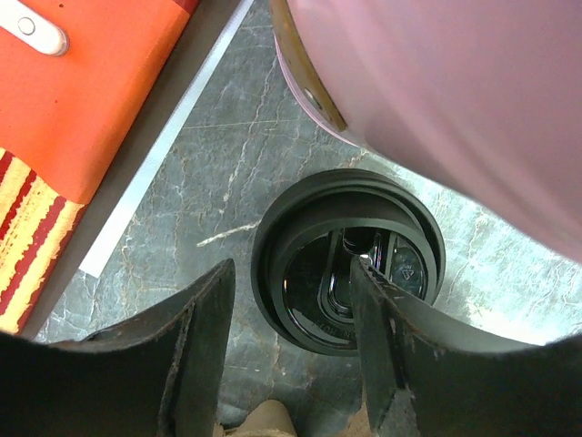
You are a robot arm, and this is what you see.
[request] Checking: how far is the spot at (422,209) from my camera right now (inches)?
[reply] 6.0 in or so.
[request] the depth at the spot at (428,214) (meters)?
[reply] I'd say 0.156 m.
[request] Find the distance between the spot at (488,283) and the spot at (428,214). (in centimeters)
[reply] 6.6 cm or so.
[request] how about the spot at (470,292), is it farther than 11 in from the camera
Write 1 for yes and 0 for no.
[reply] 0
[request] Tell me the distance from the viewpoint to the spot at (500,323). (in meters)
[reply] It's 0.195 m away.
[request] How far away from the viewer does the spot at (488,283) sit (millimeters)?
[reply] About 188 mm.
